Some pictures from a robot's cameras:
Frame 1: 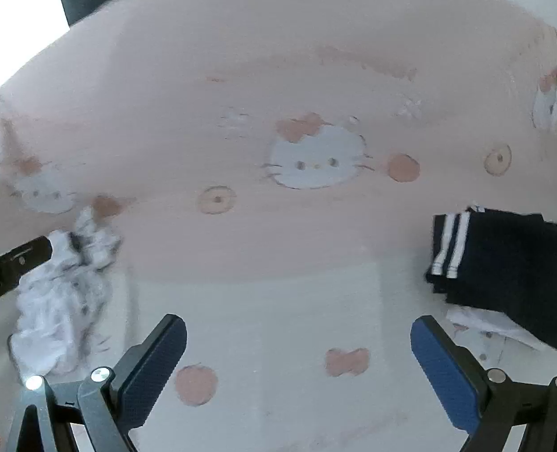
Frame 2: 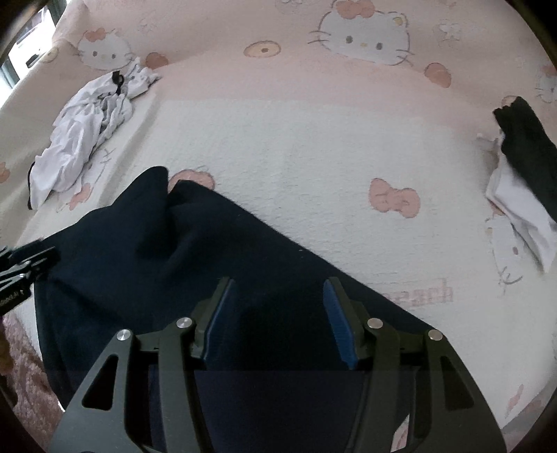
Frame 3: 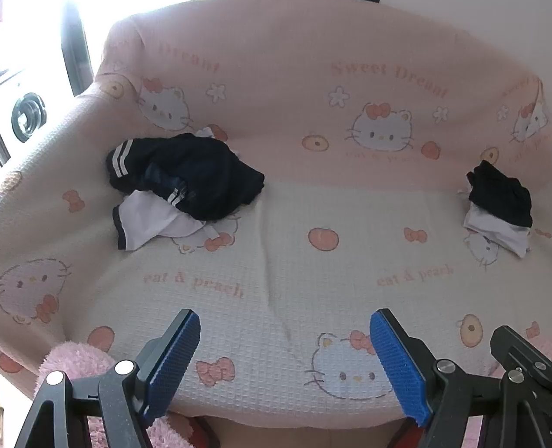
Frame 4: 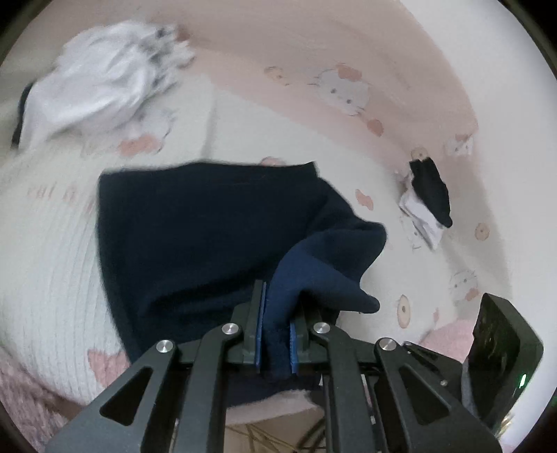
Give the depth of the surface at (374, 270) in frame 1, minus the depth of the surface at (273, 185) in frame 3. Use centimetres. -20.4 centimetres.
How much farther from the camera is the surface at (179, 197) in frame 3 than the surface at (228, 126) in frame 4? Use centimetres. 19.5 centimetres.
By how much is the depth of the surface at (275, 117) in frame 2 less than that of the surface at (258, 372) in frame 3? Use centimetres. 9.2 centimetres.
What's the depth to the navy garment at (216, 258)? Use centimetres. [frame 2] ~14.6 centimetres.
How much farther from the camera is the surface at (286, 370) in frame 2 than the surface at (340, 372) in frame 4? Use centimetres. 6.3 centimetres.
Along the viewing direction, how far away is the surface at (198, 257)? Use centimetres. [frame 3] ~44.9 centimetres.
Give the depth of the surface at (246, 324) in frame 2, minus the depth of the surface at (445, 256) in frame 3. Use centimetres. -31.8 centimetres.
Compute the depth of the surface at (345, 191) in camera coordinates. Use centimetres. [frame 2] ~18.2 centimetres.
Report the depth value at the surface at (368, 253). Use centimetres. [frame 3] ~45.6 centimetres.
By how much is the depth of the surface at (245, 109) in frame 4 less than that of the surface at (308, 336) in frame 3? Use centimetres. 5.1 centimetres.
